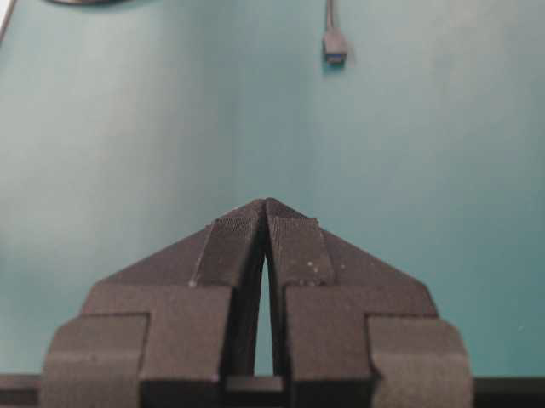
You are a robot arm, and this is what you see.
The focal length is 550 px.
The distance from the camera to the spot at (371, 176) is 36.5 cm.
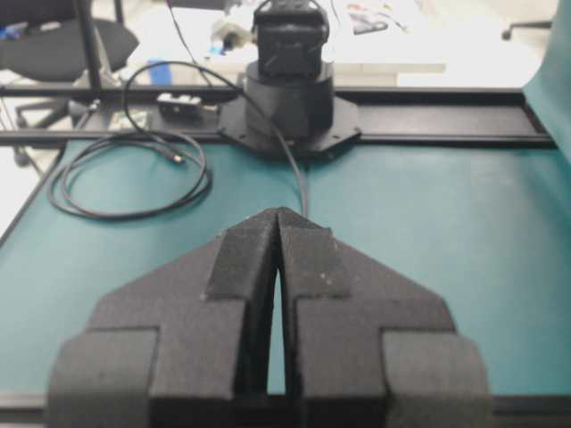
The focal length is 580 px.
The distance from the camera to the spot at (346, 218) is 72.0 cm.
